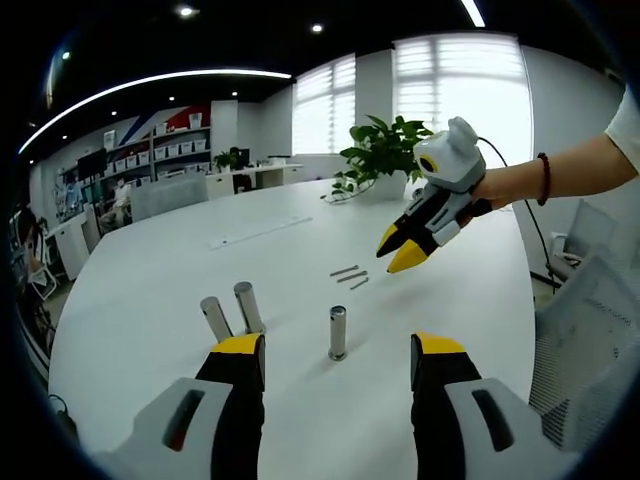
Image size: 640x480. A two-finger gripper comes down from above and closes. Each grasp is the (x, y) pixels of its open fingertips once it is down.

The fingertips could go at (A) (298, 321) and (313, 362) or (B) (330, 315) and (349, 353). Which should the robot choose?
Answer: B

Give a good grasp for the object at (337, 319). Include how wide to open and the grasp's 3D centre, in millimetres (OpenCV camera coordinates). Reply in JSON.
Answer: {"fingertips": [[326, 347], [349, 322]], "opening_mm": 39, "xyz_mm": [4, 83, 183]}

